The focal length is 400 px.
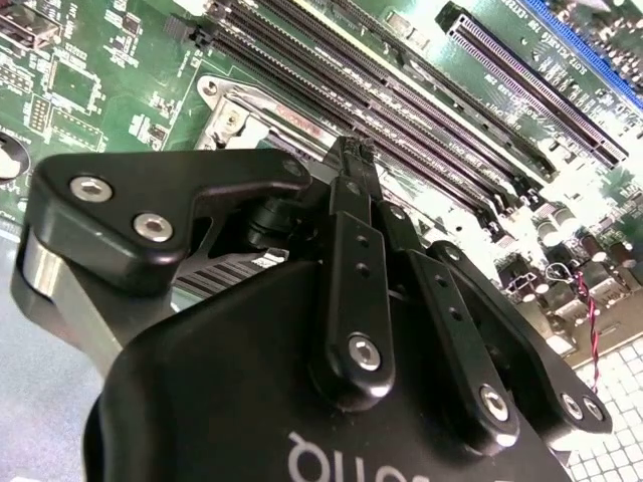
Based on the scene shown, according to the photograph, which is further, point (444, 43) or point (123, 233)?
point (444, 43)

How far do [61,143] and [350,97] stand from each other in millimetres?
124

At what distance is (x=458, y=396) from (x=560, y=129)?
0.130 meters

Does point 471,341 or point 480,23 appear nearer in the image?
point 471,341

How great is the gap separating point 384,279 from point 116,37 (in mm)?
130

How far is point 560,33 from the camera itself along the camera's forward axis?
0.436 feet

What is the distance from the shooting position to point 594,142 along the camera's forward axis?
5.82 inches

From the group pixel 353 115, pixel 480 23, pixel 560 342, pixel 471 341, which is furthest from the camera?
pixel 560 342

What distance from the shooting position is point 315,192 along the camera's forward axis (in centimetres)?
12.5

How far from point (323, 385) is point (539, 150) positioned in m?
0.143

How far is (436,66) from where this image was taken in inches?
5.61

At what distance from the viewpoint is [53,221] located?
0.227ft

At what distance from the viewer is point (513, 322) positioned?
0.108 m

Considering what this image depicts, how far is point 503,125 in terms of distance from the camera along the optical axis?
0.506 ft

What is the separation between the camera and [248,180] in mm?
102

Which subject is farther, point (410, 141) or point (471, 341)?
point (410, 141)

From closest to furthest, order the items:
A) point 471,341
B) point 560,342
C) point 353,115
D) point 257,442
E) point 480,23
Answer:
1. point 257,442
2. point 471,341
3. point 480,23
4. point 353,115
5. point 560,342

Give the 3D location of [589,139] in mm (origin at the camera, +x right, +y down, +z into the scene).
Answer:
(101, -38, 147)

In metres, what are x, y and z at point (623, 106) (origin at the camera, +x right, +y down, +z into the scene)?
(0.115, -0.050, 0.149)

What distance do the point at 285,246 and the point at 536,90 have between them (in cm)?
10.6

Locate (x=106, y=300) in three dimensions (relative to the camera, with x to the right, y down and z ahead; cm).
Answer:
(-3.8, 1.1, 7.1)

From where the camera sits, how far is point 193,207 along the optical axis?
85mm
